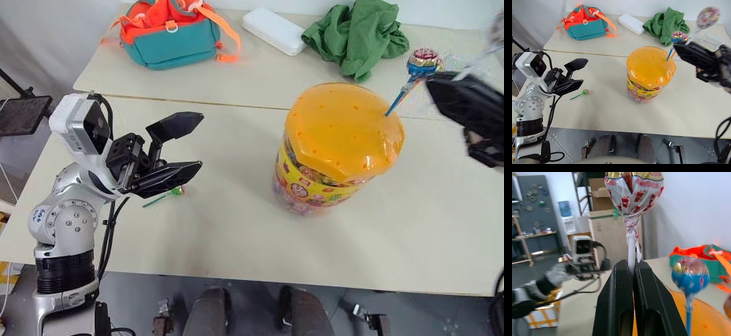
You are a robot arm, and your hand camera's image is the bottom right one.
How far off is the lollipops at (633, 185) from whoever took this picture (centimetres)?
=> 8.0 cm.
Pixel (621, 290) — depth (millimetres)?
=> 64 mm.
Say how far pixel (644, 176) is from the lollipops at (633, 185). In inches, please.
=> 0.3 in.
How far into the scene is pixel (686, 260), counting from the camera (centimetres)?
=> 17.7 cm.
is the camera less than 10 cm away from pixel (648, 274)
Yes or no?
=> Yes.
